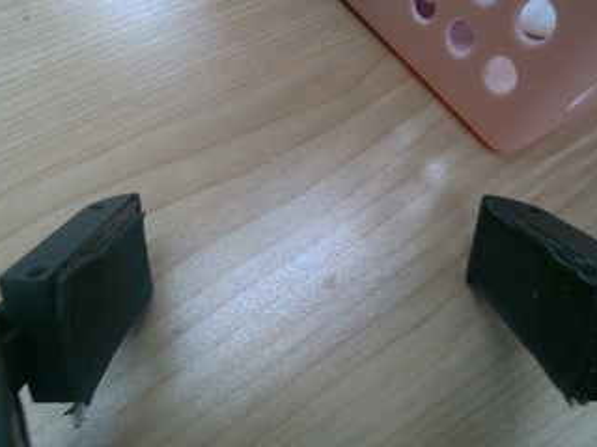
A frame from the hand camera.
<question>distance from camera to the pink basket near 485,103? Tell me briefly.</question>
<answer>Somewhere near 0.12m.</answer>
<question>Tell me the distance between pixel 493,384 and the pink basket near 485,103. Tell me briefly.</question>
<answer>approx 0.08m</answer>
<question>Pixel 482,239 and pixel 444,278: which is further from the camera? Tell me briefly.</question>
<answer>Pixel 444,278, I'd say.</answer>
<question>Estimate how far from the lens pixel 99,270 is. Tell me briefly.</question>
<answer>The camera is 0.07m from pixel 99,270.</answer>
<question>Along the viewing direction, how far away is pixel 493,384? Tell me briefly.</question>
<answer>Maybe 0.10m.</answer>
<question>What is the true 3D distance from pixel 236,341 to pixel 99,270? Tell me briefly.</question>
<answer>It's about 0.04m.</answer>
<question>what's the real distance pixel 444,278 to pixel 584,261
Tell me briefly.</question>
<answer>Roughly 0.05m.</answer>
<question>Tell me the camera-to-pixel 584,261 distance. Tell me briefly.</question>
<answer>Depth: 0.06m.</answer>
